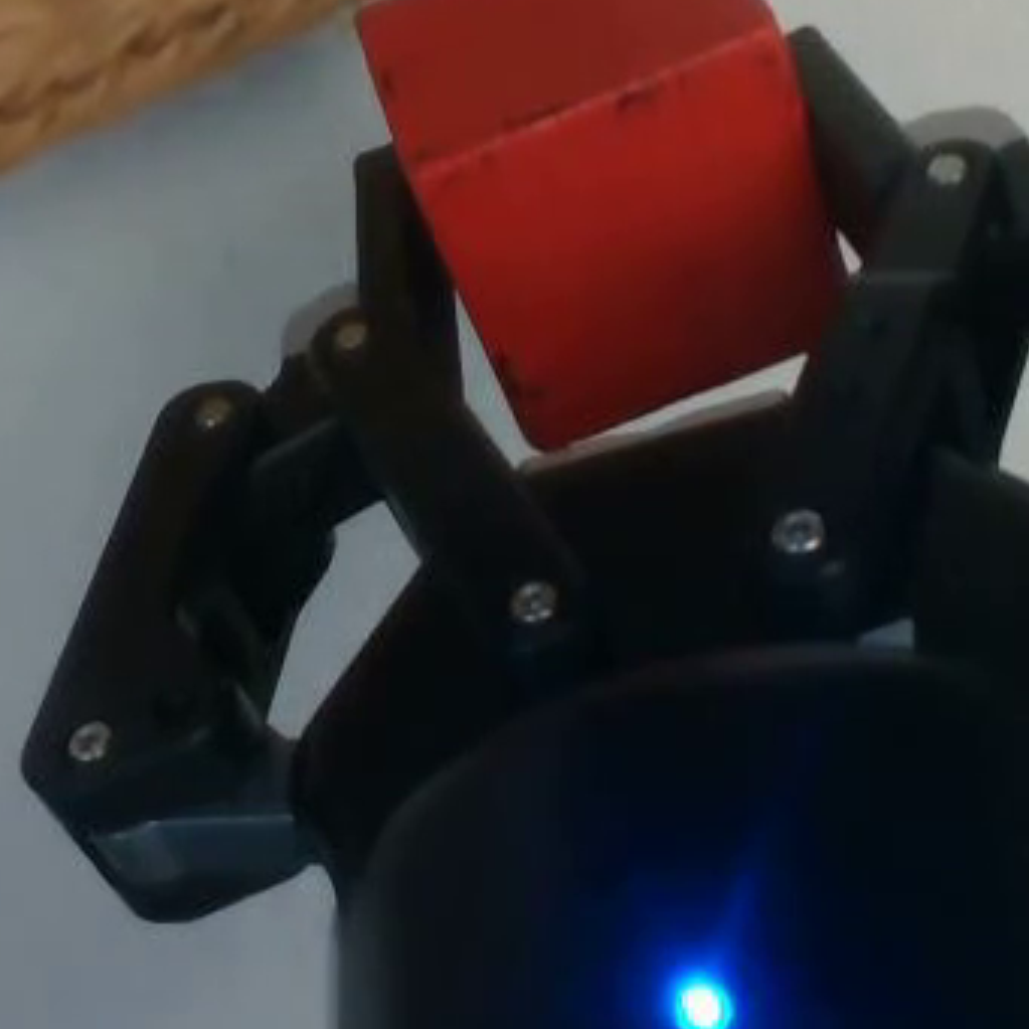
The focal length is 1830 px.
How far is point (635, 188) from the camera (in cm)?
20.0
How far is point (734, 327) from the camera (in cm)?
21.5
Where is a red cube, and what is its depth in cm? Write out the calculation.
Location: (589, 294)
Edge pixels: (438, 241), (797, 89)
Span in the image = √((797 − 438)² + (241 − 89)²) = 390 px
Real span ≈ 4.2 cm
Distance from the camera = focal length × real span ÷ span in the image = 1830 × 4.2 ÷ 390 = 19.7 cm
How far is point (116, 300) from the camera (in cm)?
40.7
